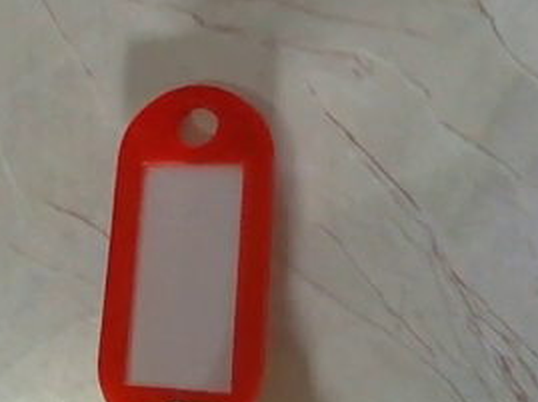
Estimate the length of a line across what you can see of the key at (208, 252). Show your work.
True size ~ 2.3 cm
Edges: (108, 246), (271, 257)
Apparent size = sqrt((271 - 108)**2 + (257 - 246)**2) = 163 px
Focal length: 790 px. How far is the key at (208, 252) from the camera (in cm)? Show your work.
Depth = focal length * true size / apparent size = 790 * 2.3 / 163 = 11.1 cm
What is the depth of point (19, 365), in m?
0.121
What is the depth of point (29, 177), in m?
0.121
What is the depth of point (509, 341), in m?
0.101
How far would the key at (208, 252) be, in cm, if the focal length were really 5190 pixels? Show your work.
Depth = focal length * true size / apparent size = 5190 * 2.3 / 163 = 73.2 cm
